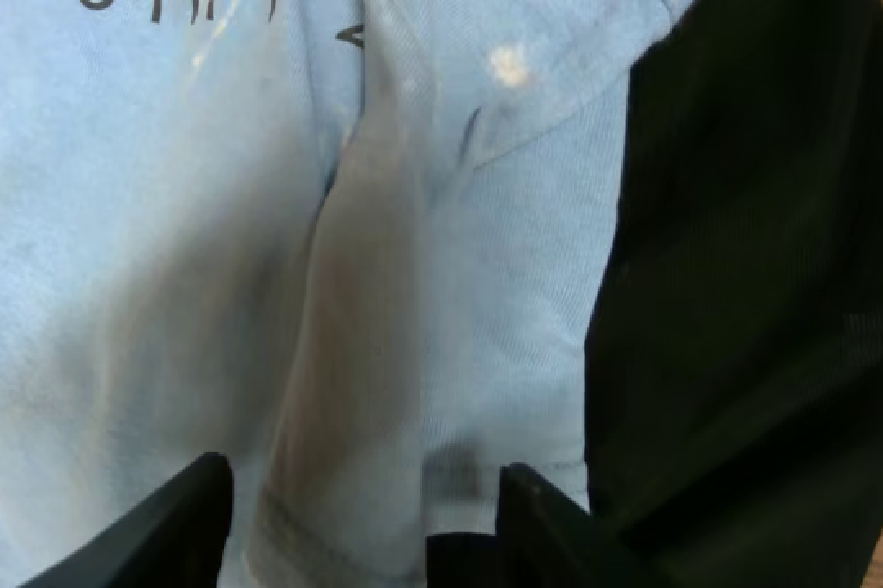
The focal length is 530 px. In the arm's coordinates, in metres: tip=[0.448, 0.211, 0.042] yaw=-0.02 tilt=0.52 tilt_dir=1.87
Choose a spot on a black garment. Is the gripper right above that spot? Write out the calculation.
Black garment: pixel (739, 342)
Going straight down, the gripper lands at: (365, 482)
Gap right in the image ≈ 0.081 m
Gap up in the image ≈ 0.025 m
Image right, in the arm's axes = (cos(yaw), sin(yaw)) = (cos(-0.02), sin(-0.02)) = (1.000, -0.020)
Image up, in the arm's axes = (-sin(yaw), cos(yaw)) = (0.020, 1.000)
Move = gap right · image right + gap up · image up = 0.081 · (1.000, -0.020) + 0.025 · (0.020, 1.000) = (0.082, 0.023) m
New position = tip + move = (0.448, 0.211) + (0.082, 0.023) = (0.530, 0.234) m
Length of the move = √(0.082² + 0.023²) = 0.085 m
Lined up (within 0.02 m)? 0.085 ≥ 0.02, so no
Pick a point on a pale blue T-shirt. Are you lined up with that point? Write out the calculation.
Pale blue T-shirt: pixel (228, 231)
Going straight down, the gripper lands at: (365, 482)
Gap right in the image ≈ -0.035 m
Gap up in the image ≈ 0.049 m
Image right, in the arm's axes = (cos(yaw), sin(yaw)) = (cos(-0.02), sin(-0.02)) = (1.000, -0.020)
Image up, in the arm's axes = (-sin(yaw), cos(yaw)) = (0.020, 1.000)
Move = gap right · image right + gap up · image up = -0.035 · (1.000, -0.020) + 0.049 · (0.020, 1.000) = (-0.034, 0.050) m
New position = tip + move = (0.448, 0.211) + (-0.034, 0.050) = (0.414, 0.261) m
Length of the move = √((-0.034)² + 0.050²) = 0.060 m
Lined up (within 0.02 m)? 0.060 ≥ 0.02, so no
